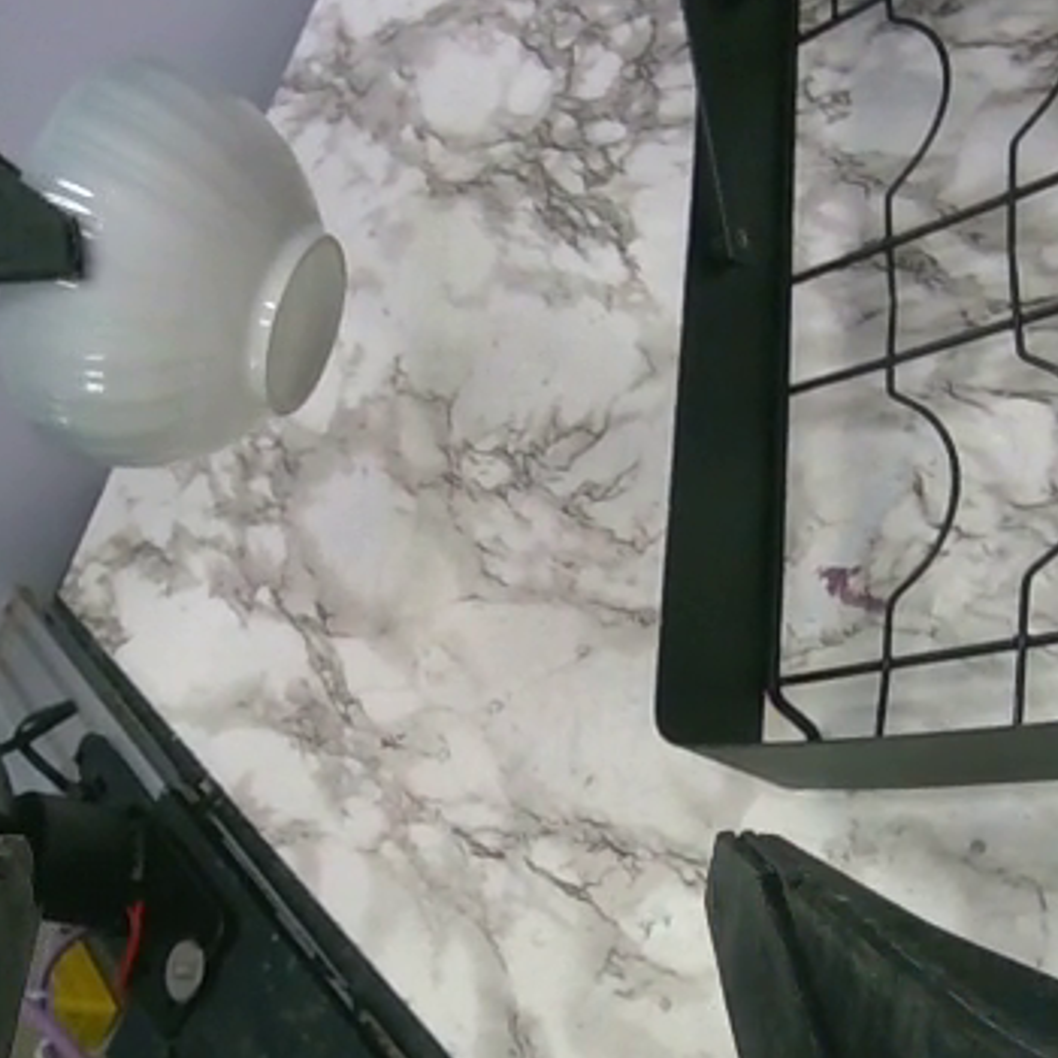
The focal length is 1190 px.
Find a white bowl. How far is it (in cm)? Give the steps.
Pixel: (191, 334)
Edges: (134, 463), (217, 94)
Size in pixels = sqrt((217 - 134)^2 + (463 - 94)^2) = 378 px
Actual size ≈ 10.3 cm
Depth = focal length * actual size / size in pixels = 1190 * 10.3 / 378 = 32.4 cm
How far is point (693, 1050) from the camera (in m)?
0.357
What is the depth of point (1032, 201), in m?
0.338
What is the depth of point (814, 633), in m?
0.360
